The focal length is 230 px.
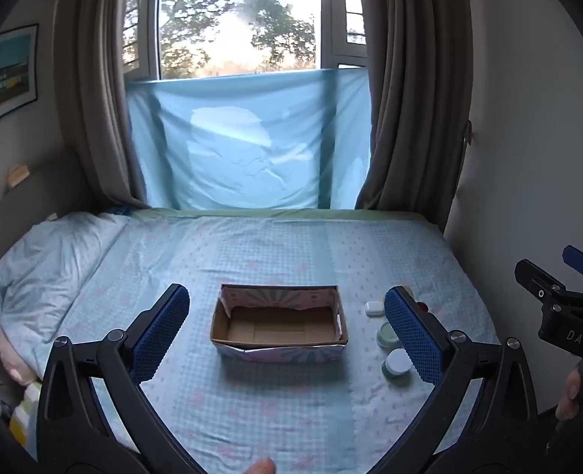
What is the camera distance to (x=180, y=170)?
3.902 feet

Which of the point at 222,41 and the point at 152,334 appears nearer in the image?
the point at 152,334

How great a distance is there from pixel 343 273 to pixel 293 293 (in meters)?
0.225

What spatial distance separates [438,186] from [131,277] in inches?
55.87

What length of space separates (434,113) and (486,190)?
1.322 ft

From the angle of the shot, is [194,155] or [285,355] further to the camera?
[194,155]

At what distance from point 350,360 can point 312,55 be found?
1203mm

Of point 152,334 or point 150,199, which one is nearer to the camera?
point 152,334

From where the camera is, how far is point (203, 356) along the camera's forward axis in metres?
0.531

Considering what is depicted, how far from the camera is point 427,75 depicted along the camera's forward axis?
645 mm

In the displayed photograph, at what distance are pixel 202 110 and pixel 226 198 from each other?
53.1 cm

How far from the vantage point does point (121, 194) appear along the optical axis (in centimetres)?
96.9

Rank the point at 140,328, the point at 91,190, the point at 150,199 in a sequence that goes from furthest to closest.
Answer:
the point at 150,199 → the point at 91,190 → the point at 140,328

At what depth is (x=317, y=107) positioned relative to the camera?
0.968 m

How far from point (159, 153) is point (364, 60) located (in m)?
1.198

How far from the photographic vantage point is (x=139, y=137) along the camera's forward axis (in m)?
1.026

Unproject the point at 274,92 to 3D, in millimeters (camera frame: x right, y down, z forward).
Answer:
(-76, -663, 925)

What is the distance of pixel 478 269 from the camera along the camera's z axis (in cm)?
77.2

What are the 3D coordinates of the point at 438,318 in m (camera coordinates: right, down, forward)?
(0.452, 0.258, 0.581)

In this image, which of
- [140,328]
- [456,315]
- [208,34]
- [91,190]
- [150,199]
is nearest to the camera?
[140,328]

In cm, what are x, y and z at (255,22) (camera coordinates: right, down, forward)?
(-16.7, -98.9, 72.5)

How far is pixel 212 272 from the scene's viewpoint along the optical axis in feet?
2.512

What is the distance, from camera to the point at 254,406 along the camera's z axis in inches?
17.08
